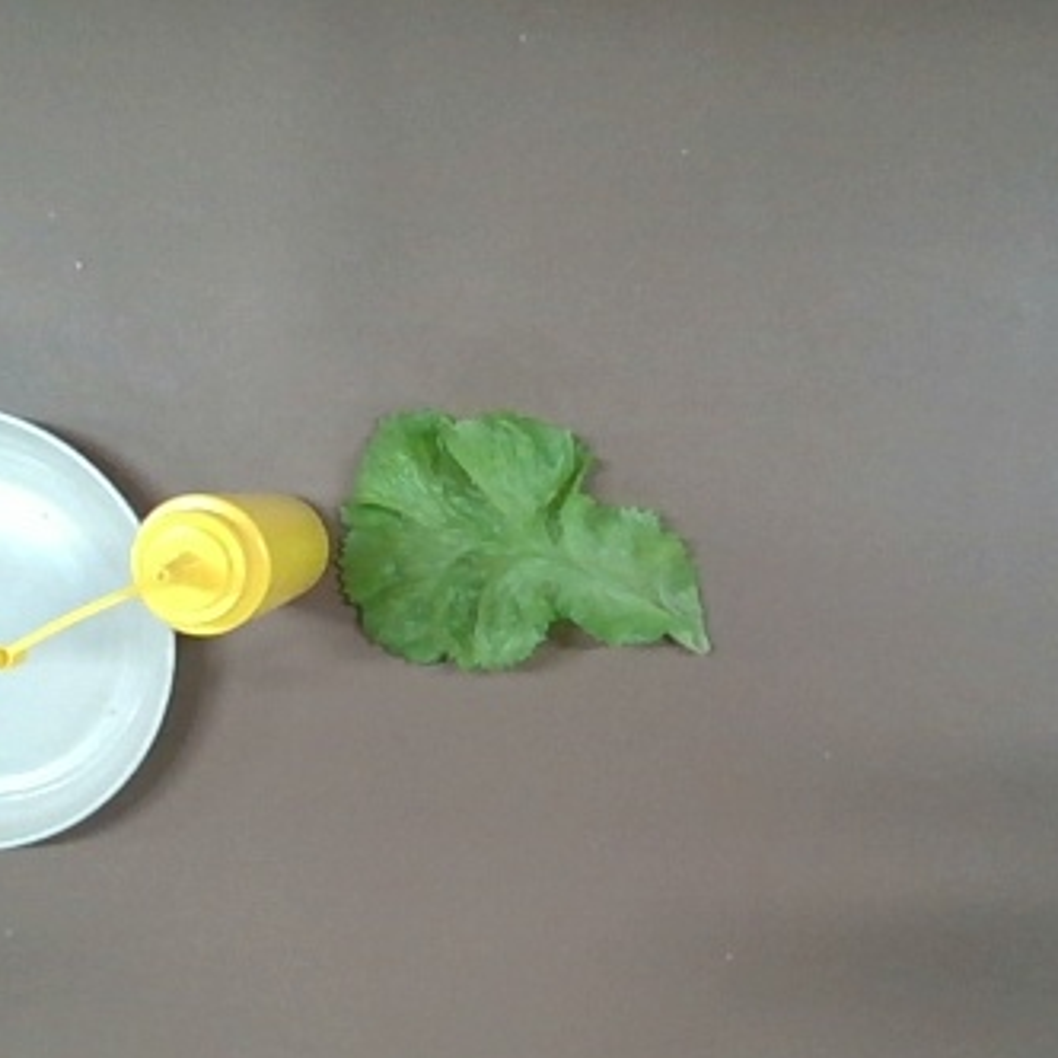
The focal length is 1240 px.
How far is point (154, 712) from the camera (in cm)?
54.4
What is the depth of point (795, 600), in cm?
55.2
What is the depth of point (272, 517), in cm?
45.9
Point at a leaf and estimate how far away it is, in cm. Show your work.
Location: (482, 543)
Edges: (345, 540), (680, 540)
Size in the image = 680 - 345 = 335 px
Physical size: about 14.7 cm
Depth = focal length * physical size / size in the image = 1240 * 14.7 / 335 = 54.4 cm
